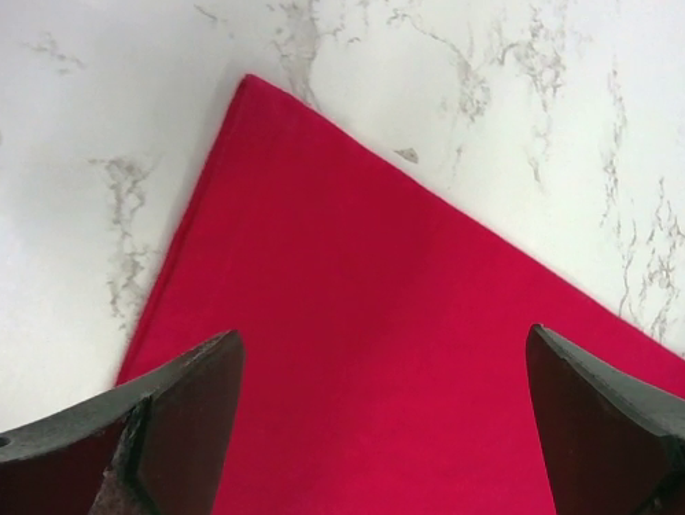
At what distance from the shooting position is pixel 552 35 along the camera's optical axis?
0.837 ft

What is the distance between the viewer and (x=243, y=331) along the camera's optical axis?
21.3cm

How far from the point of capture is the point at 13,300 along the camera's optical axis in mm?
181

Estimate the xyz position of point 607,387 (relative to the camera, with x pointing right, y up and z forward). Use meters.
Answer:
(0.048, -0.024, 0.093)

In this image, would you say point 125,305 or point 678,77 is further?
point 678,77

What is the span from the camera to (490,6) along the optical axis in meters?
0.238

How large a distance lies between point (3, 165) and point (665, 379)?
371mm

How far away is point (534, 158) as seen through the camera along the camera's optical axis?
262 mm

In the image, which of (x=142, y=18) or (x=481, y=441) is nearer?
(x=142, y=18)

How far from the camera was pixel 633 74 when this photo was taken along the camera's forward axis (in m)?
0.282

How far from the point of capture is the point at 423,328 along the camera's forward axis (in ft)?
0.817

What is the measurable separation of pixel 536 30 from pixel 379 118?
9.5cm

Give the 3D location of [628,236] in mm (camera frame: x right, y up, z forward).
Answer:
(167, 12, 302)

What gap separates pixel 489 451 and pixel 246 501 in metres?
0.131

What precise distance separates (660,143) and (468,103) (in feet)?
0.465

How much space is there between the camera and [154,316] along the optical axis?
199 millimetres

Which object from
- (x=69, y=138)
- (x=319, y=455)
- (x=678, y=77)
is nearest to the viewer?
(x=69, y=138)

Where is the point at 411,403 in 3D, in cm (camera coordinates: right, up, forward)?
(3.3, -7.0, 25.3)

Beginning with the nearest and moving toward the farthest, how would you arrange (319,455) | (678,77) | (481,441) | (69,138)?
(69,138) < (319,455) < (481,441) < (678,77)

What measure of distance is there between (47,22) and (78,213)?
0.059 meters

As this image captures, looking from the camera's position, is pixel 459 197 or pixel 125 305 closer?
pixel 125 305

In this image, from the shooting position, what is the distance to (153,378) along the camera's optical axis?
10.8cm

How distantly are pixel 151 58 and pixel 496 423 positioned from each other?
0.761 ft
